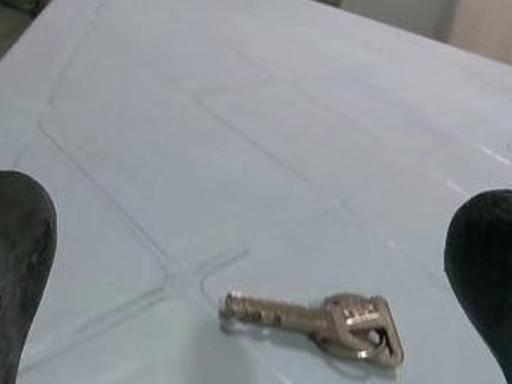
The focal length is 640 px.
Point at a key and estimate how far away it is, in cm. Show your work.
Position in the image: (351, 326)
Opposite edges: (225, 301), (397, 334)
Span in pixels = sqrt((397 - 225)^2 + (334 - 301)^2) = 175 px
True span: about 5.8 cm
Distance = focal length * true span / span in pixels = 640 * 5.8 / 175 = 21.2 cm
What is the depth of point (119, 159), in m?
0.277
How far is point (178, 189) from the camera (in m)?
0.271
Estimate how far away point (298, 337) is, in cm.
20.9
